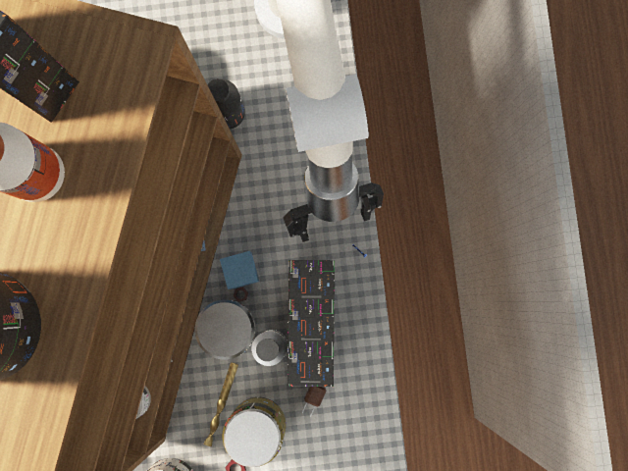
Q1. Can you tell how much farther the camera is from point (362,67) than from the bottle at (228,101) in m? Answer in a sentence.
A1. With the bottle at (228,101) set to zero depth, point (362,67) sits at 1.06 meters.

Q2. Next, the distance between point (253,462) and the can at (225,329). In m, please. Answer in a sentence.
A2. The distance separating point (253,462) and the can at (225,329) is roughly 0.21 meters.

Q3. Which has the lower depth value, point (96,130) or the can at (225,329)? Answer in a sentence.
A3. In the depth comparison of point (96,130) and the can at (225,329), the closer one is point (96,130).

Q4. Estimate the camera's range to the block at (239,270). In m, please. Answer in a sentence.
A4. Looking through the camera, the block at (239,270) is about 1.41 meters away.

Q5. What's the range from the camera to point (598,141) in m? Answer in a sentence.
A5. The estimated depth of point (598,141) from the camera is 2.39 meters.

Q6. Is it more than 3 meters from the camera to point (253,462)?
A6. no

